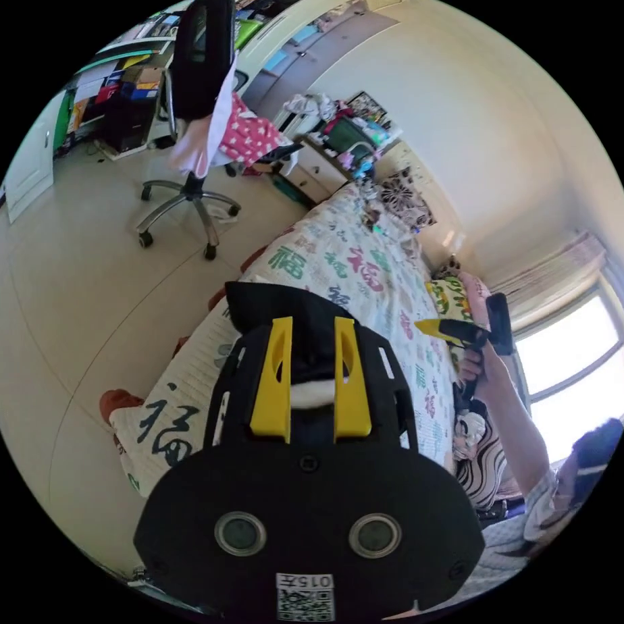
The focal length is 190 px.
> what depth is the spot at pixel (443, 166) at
It's about 56.7 inches away.
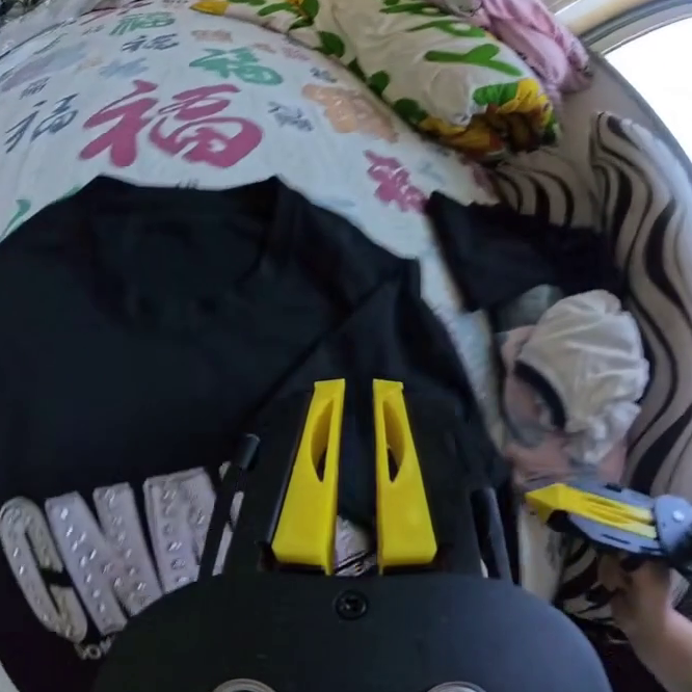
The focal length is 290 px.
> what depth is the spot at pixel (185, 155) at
It's about 10.5 inches away.
